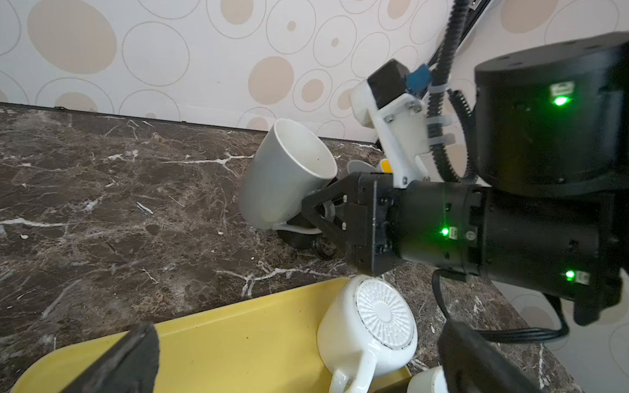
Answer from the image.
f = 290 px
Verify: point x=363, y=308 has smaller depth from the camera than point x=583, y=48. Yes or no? No.
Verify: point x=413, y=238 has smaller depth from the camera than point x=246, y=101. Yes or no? Yes.
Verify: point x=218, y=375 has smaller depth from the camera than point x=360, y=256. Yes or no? No.
